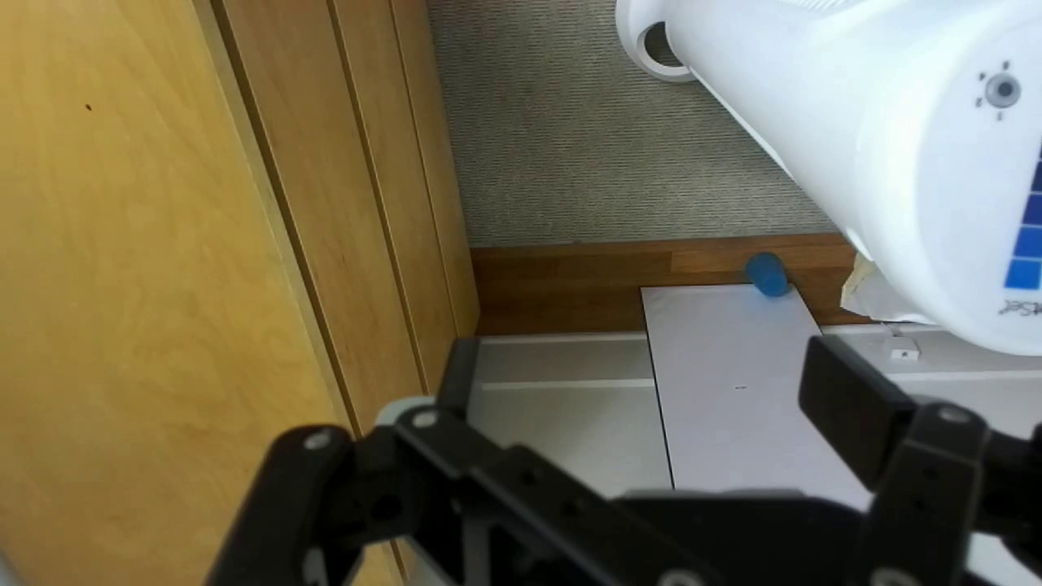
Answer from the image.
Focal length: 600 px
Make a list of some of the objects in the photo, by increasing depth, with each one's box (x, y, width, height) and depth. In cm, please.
wooden cabinet: [0, 0, 477, 585]; 48.6 cm
white rectangular board: [642, 285, 227, 224]; 113.3 cm
blue rounded object: [745, 252, 45, 45]; 127.9 cm

